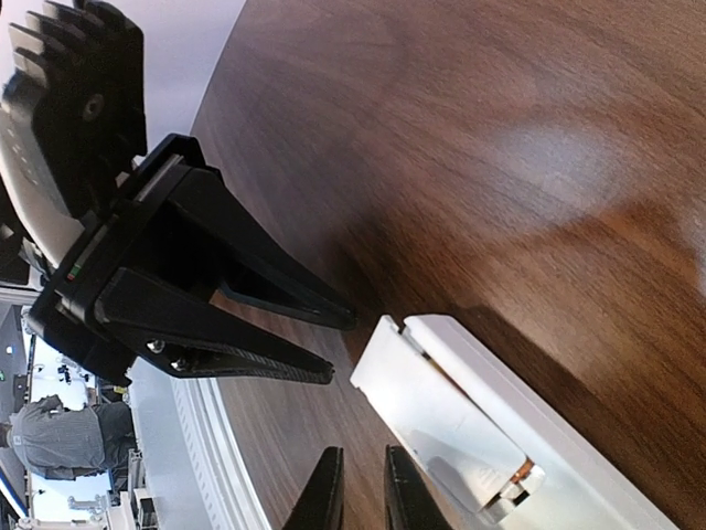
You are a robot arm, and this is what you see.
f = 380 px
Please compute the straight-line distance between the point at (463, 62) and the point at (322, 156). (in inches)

It comes to 3.6 inches.

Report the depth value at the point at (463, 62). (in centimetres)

Its depth is about 12.7 centimetres.

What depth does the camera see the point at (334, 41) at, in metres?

Depth: 0.199 metres.

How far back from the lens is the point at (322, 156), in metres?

About 0.193 metres from the camera.

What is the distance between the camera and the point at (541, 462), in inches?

The point at (541, 462) sits about 2.9 inches away.

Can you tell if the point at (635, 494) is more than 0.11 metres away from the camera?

No.

